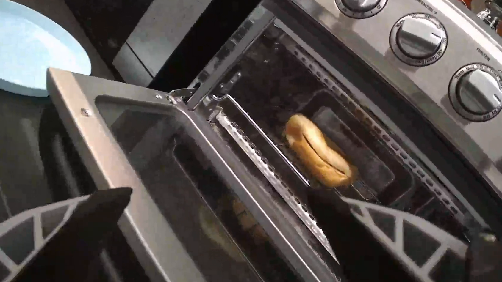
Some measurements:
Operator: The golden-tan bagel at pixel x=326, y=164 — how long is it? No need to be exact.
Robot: roughly 95 mm
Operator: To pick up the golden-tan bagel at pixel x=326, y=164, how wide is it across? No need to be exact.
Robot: roughly 35 mm
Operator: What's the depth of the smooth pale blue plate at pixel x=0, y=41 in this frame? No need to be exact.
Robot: roughly 317 mm
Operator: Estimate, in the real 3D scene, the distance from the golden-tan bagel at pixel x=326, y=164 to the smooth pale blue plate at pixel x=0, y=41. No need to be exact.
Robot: roughly 408 mm
